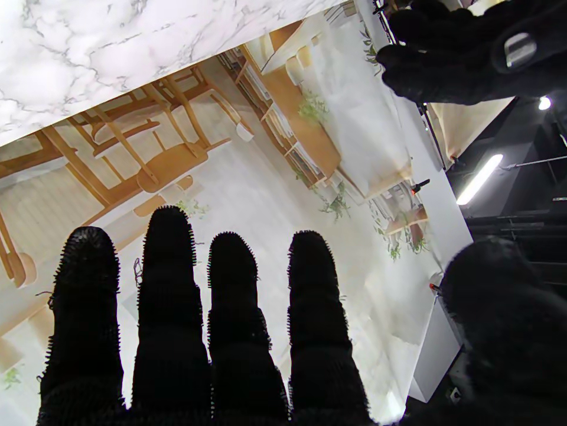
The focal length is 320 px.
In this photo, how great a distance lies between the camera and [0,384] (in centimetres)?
35.5

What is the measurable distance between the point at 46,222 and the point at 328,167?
75.9 cm

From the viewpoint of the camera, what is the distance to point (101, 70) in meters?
0.305

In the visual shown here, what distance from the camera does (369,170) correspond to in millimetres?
1192

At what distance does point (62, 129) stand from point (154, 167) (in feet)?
0.532

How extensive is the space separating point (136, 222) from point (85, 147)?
0.505 feet

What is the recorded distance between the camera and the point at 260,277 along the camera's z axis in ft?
2.226

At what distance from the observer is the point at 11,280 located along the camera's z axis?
39.1 centimetres

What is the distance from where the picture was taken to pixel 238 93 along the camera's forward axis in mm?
825

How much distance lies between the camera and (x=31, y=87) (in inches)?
9.85

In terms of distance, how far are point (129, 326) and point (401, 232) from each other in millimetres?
1004

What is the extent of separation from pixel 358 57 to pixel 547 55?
1147 millimetres

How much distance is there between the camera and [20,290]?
395 mm

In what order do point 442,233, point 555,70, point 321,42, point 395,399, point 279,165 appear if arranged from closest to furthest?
point 555,70, point 279,165, point 395,399, point 321,42, point 442,233

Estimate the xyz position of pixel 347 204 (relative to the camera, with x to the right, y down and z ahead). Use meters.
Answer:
(0.187, -0.025, 1.003)

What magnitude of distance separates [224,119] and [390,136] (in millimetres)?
799

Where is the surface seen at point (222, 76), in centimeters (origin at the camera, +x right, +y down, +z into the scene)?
(-15.5, -34.0, 79.7)

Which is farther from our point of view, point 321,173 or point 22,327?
point 321,173

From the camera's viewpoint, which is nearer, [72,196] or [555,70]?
[555,70]

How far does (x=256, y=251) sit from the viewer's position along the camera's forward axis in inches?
27.16

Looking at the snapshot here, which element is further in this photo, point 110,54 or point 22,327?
point 22,327

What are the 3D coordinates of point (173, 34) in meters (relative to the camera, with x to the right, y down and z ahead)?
(-0.118, -0.191, 0.334)

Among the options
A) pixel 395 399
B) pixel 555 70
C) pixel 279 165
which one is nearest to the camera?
pixel 555 70
